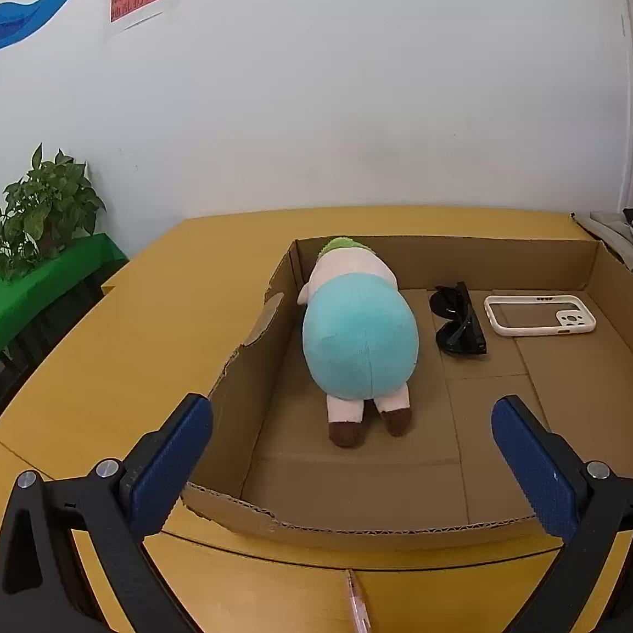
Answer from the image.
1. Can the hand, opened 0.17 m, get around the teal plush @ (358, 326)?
Yes.
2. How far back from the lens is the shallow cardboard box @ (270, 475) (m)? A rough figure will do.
0.23 m.
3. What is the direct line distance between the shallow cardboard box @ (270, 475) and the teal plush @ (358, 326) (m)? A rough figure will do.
0.13 m.
